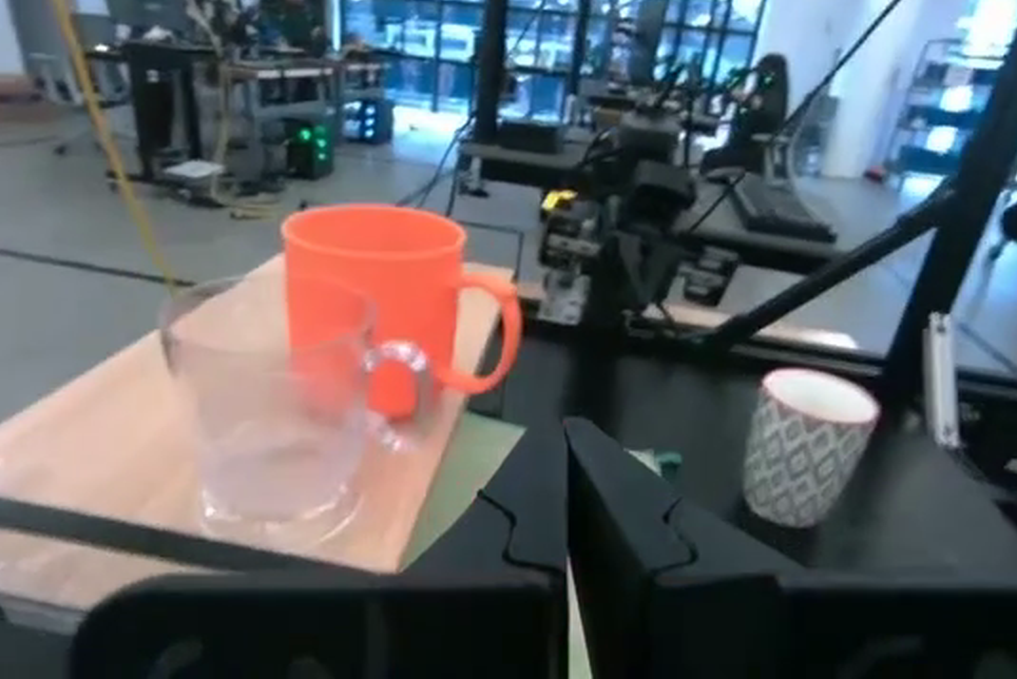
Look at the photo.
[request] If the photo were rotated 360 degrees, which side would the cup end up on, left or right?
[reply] right
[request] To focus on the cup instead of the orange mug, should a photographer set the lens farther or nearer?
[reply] farther
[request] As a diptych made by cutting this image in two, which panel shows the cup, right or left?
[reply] right
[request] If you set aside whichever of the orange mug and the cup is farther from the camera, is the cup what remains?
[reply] no
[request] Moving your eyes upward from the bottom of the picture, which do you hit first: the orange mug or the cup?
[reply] the cup
